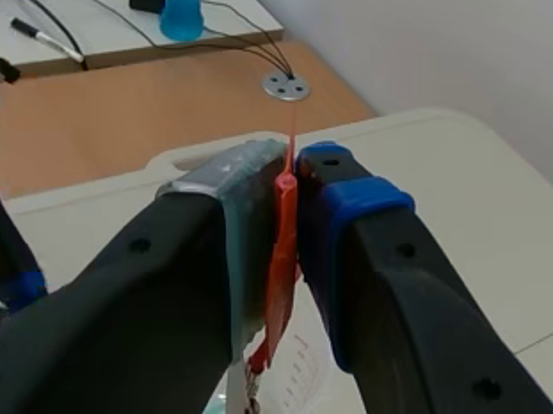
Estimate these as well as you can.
1. camera-to-pixel (388,61) minus camera-to-pixel (79,297)?
37.3 inches
2. Tell me how far into the scene pixel (109,100) sits, measured from the camera.
39.7 inches
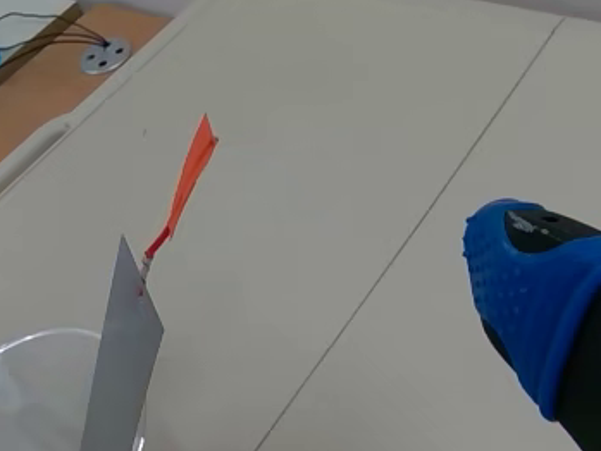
3. camera-to-pixel (505,164) minus camera-to-gray bookmark @ (121,384)?
6.0 inches
4. Tell me how far into the scene pixel (42,131) sits, measured from the camera.
19.5 inches
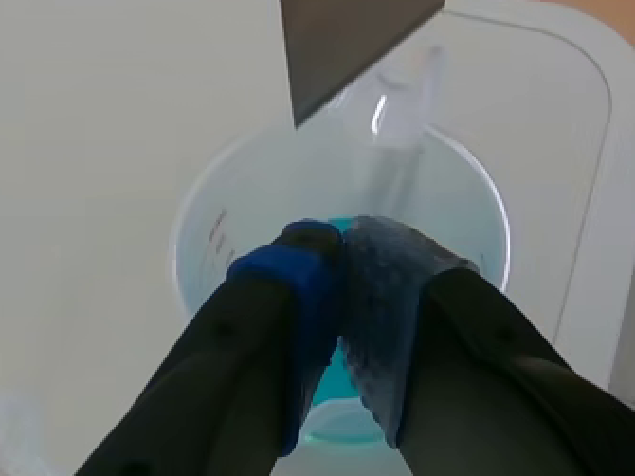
5. camera-to-pixel (567,82) minus camera-to-pixel (414,143)?
3.6 inches
6. Tell me how far into the scene pixel (54,215) sits, measured from the camera.
12.7 inches
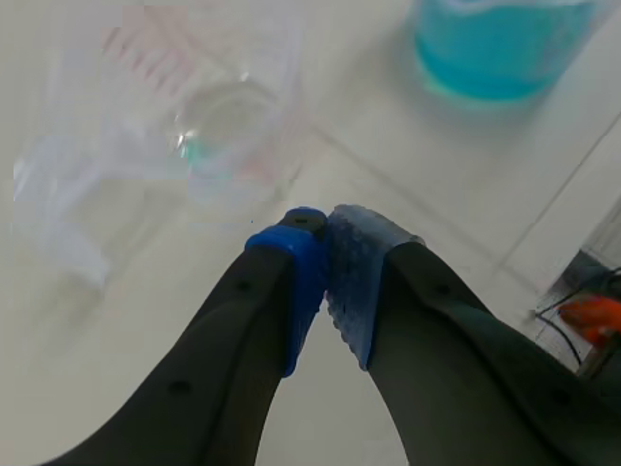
7. camera-to-pixel (375,156) minus camera-to-pixel (466,398)?
7.4 inches
8. Tell me how far into the scene pixel (21,102) sits, measured from the camera.
11.5 inches
